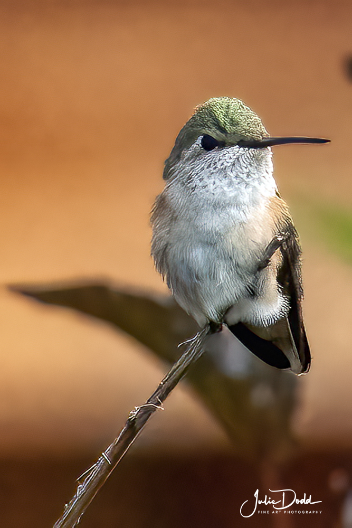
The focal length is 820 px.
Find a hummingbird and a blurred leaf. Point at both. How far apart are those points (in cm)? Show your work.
Hummingbird: pixel (231, 234), depth ~ 15.1 cm
Blurred leaf: pixel (217, 387), depth ~ 16.7 cm
Offset in the image plane ~ 3.1 cm
Depth offset = 16.7 - 15.1 = 1.6 cm
Total distance = sqrt(offset in the image plane**2 + depth offset**2) = sqrt(3.1**2 + 1.6**2) = 3.5 cm
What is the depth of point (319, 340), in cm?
16.7
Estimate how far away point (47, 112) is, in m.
0.168
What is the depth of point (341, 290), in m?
0.170
